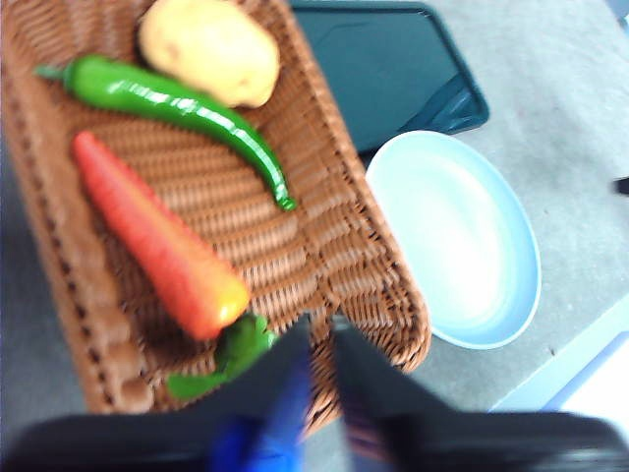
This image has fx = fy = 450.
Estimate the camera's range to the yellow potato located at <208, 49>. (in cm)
I'd estimate 28.2 centimeters.

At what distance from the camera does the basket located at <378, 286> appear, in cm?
Approximately 29.7 centimeters.

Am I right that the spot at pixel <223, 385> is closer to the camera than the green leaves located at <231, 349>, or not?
yes

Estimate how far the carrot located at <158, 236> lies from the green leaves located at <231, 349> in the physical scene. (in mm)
Roughly 73 millimeters in a straight line.

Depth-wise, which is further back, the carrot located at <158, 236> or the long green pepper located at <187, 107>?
The long green pepper.

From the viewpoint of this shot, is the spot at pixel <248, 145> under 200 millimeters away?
no

